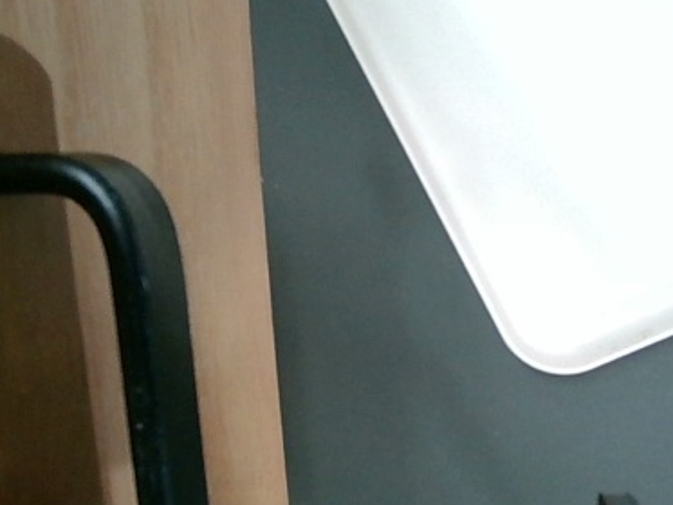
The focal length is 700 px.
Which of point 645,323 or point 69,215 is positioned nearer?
point 69,215

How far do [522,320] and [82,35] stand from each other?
27.6 cm

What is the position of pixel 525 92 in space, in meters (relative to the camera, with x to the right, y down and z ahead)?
(0.098, -0.083, 0.352)

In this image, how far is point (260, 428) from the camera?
0.222 m

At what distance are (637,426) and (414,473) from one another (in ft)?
0.446

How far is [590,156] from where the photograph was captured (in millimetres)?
345

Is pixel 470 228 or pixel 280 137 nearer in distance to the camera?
pixel 470 228

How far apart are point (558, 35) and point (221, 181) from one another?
21.5cm

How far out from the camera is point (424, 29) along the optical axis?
1.204 feet

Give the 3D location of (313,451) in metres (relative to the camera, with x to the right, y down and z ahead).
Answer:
(-0.014, 0.126, 0.442)

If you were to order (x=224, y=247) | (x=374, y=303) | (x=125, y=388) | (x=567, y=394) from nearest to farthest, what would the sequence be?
(x=125, y=388) < (x=224, y=247) < (x=567, y=394) < (x=374, y=303)

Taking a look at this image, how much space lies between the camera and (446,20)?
362mm

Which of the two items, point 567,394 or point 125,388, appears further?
point 567,394

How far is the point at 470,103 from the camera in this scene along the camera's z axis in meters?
0.364

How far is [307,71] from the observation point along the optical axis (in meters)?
0.399

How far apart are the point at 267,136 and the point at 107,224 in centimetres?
30.5

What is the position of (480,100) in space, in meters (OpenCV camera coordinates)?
(0.076, -0.080, 0.362)

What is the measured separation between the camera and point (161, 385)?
117 mm

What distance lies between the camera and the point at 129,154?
17.5cm

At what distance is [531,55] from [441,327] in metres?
0.157

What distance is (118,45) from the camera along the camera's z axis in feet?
0.566

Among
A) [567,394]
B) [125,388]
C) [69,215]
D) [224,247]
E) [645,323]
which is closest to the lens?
[125,388]

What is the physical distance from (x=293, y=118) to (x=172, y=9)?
0.216 meters
